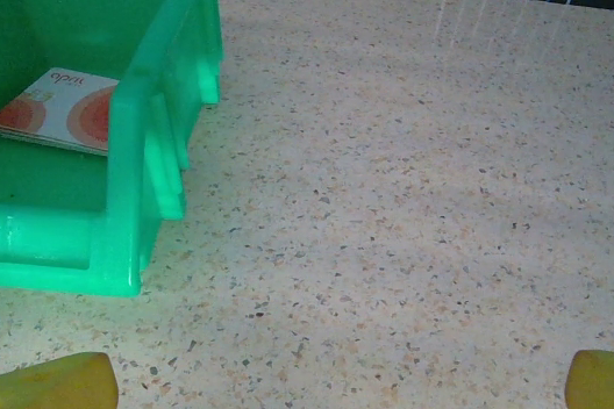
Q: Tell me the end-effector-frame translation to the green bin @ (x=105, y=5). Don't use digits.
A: Thirteen centimetres to the left, six centimetres up, twenty centimetres forward.
